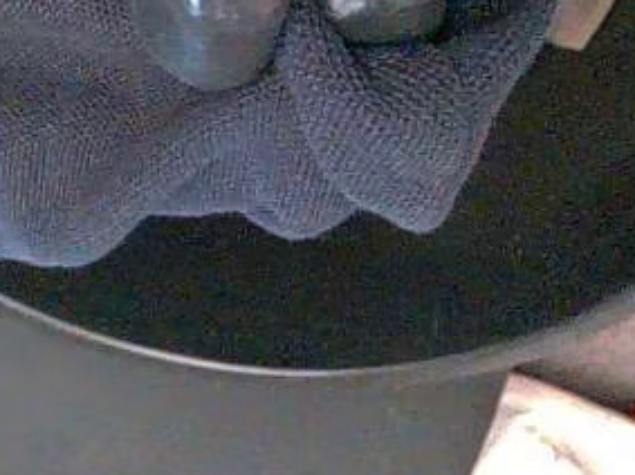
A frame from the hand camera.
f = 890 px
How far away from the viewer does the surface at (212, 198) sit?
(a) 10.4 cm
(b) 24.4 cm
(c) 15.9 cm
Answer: a
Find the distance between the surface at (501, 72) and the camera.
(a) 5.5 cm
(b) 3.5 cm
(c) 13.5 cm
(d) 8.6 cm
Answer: d
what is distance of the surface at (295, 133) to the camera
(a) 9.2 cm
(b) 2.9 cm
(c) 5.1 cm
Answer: a
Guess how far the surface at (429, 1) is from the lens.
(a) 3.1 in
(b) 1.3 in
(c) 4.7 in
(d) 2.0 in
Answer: a
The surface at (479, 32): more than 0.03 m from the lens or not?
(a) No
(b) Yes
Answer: b
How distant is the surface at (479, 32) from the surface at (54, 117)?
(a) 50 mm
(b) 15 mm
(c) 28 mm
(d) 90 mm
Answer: a
